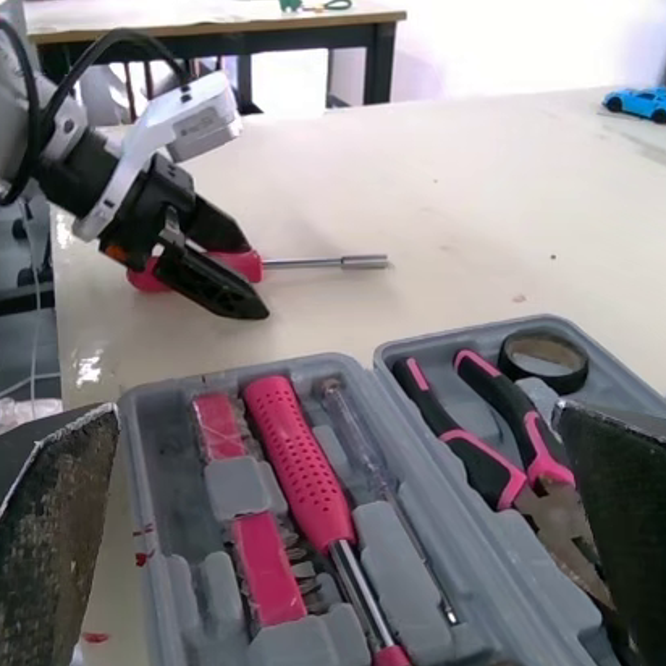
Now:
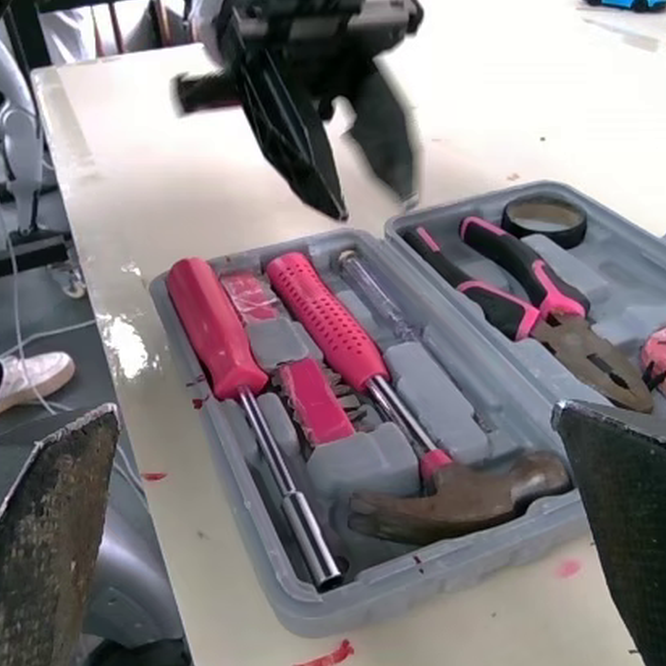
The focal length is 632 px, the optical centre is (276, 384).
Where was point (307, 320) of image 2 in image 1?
[278, 462]
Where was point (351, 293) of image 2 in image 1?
[330, 430]
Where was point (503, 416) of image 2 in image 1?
[473, 606]
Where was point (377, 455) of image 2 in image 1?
[326, 646]
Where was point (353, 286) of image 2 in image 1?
[333, 422]
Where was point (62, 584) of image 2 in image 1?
on the gripper
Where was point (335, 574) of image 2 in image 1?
out of view
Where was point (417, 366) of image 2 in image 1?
[386, 533]
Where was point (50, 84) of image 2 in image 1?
hidden
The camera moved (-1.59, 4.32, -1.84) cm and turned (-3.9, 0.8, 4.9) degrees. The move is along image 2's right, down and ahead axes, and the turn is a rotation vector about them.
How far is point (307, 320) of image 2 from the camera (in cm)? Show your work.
In image 1: (278, 462)
Lens distortion: small
Corrected for the turn = (278, 462) rotated by (3.9, -0.8, -4.9) degrees = (274, 419)
Shift in y = 419 - 320 = 99 px
Pixels from centre = 419 - 384 = 35 px
Depth = (focal length * move down - pixels from centre * move ahead) / shift = (632 * 4.32 - 35 * (-1.84)) / 99 = (2730.24 - (-64.4)) / 99 = 2794.64 / 99 = 28.2 cm
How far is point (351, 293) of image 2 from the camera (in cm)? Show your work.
In image 1: (330, 430)
Lens distortion: small
Corrected for the turn = (330, 430) rotated by (3.9, -0.8, -4.9) degrees = (323, 383)
Shift in y = 383 - 293 = 90 px
Pixels from centre = 383 - 384 = -1 px
Depth = (focal length * move down - pixels from centre * move ahead) / shift = (632 * 4.32 - (-1) * (-1.84)) / 90 = (2730.24 - 1.84) / 90 = 2728.4 / 90 = 30.3 cm
